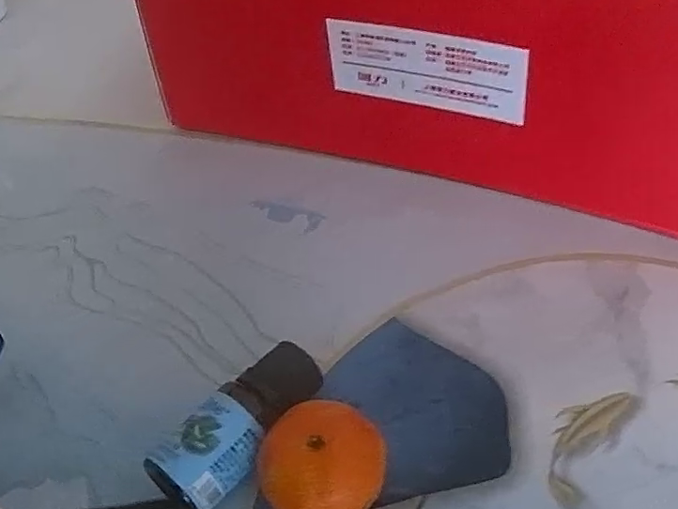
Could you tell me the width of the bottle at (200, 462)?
Roughly 2.1 cm.
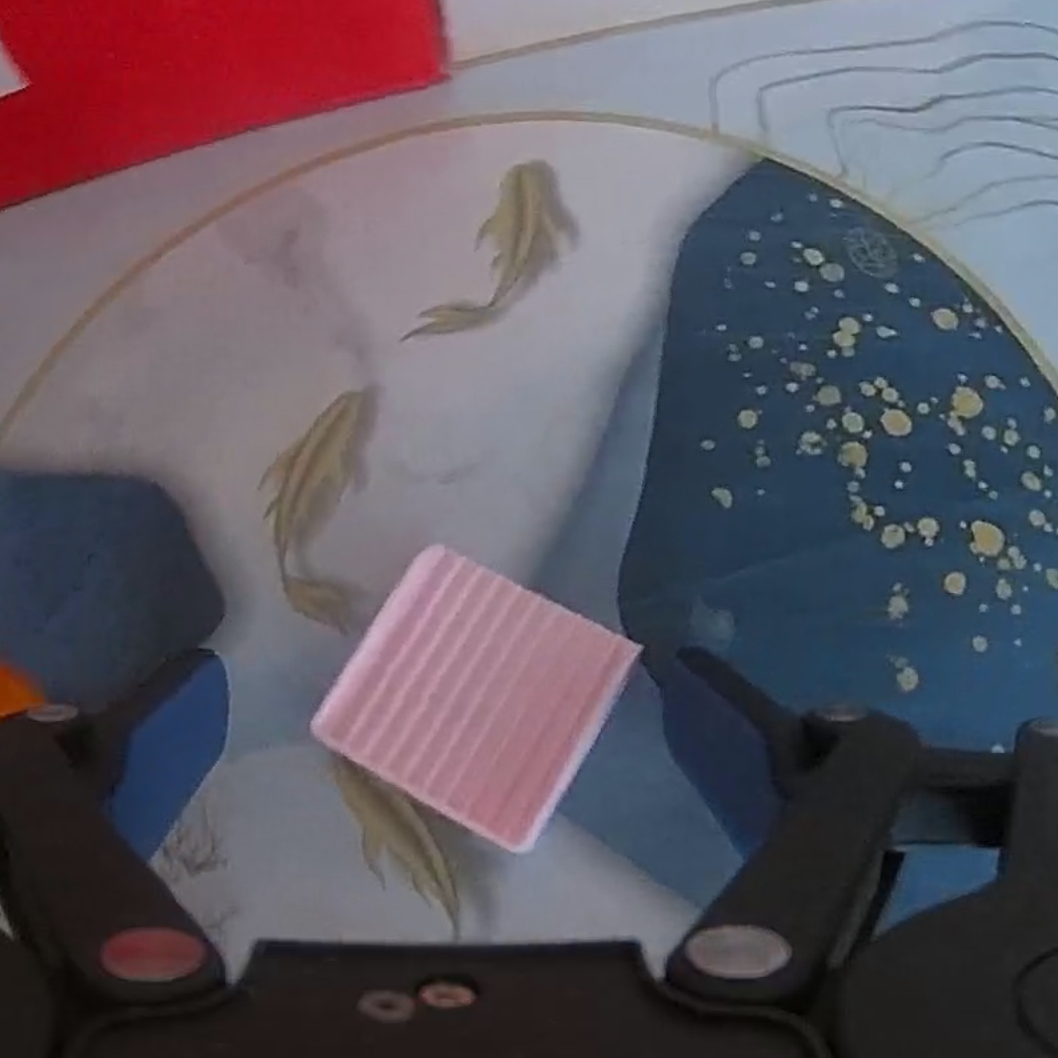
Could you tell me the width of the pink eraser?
Roughly 4.3 cm.
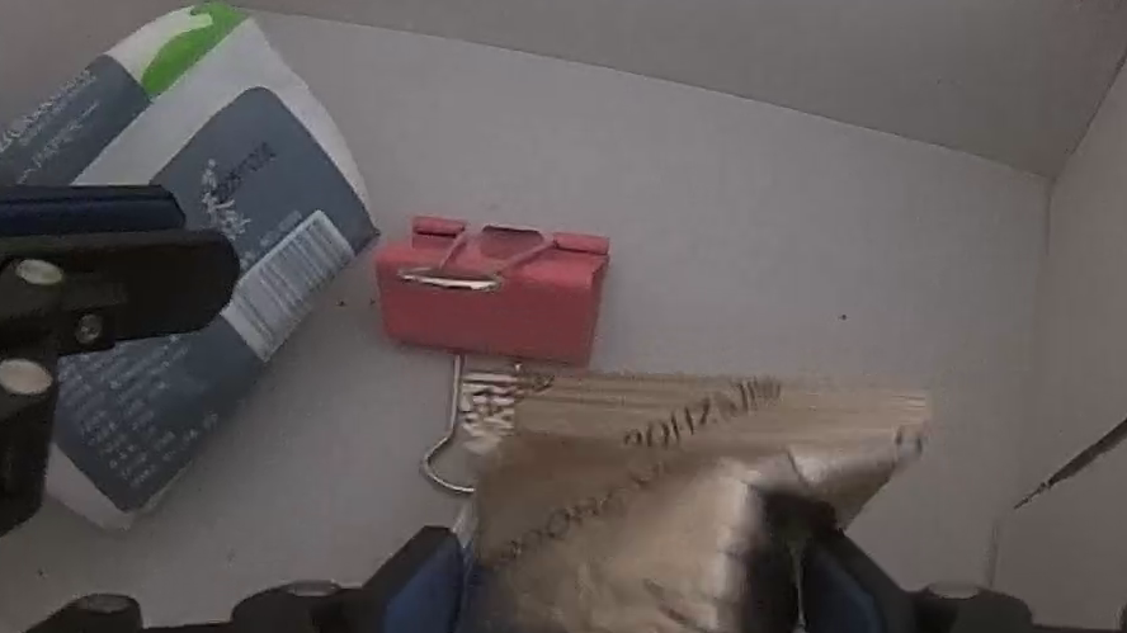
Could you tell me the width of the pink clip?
Roughly 3.1 cm.
